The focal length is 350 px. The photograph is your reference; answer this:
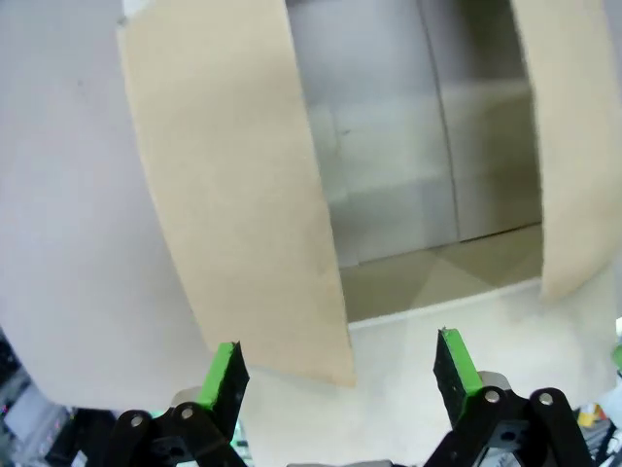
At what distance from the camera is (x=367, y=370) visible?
25.3 cm

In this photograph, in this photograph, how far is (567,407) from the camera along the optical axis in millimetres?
74

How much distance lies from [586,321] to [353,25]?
0.328 metres

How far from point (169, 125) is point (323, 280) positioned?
0.401 feet

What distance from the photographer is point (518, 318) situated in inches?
9.54

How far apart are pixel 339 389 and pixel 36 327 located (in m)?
0.434

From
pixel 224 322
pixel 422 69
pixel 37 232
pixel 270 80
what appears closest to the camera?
pixel 270 80

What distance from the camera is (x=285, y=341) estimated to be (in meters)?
0.202

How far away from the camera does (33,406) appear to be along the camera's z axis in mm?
1330

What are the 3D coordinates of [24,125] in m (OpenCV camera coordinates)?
(-0.325, -0.128, 0.291)

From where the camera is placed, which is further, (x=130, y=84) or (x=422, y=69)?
(x=422, y=69)

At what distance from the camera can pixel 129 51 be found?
181 millimetres

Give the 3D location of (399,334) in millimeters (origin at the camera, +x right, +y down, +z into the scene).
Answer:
(65, 70, 248)

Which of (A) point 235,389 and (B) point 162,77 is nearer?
(A) point 235,389

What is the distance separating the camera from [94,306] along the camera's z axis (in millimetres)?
366

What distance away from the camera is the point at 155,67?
0.174 meters

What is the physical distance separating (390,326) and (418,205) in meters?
0.127

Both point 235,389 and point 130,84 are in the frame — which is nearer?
point 235,389

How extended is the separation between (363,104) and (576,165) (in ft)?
0.598

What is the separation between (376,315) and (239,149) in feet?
0.501

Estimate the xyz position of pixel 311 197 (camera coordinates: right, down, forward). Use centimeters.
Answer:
(0.0, -1.9, 15.9)

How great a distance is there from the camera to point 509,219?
1.059 ft

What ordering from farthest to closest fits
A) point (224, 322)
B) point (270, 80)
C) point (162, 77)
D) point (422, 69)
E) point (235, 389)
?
point (422, 69) > point (224, 322) > point (162, 77) > point (270, 80) > point (235, 389)
